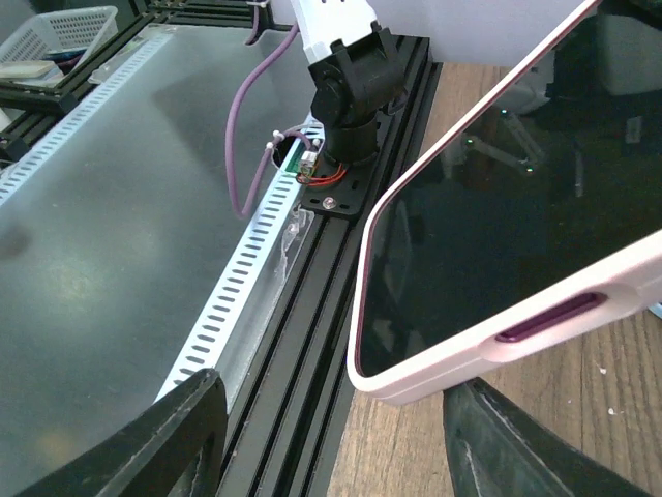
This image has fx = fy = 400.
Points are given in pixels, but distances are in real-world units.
Straight-line distance, the spot at (x=183, y=255) to the spot at (x=397, y=370): 399 millimetres.
The depth of the cased phone at (x=517, y=228) is 83 millimetres.
The vector from the spot at (x=148, y=27) to the cased phone at (x=517, y=228) has a length of 906 millimetres.
In camera coordinates, the spot at (x=183, y=255) has a depth of 445 millimetres.
The range from the camera to the spot at (x=30, y=461) is 333 millimetres.
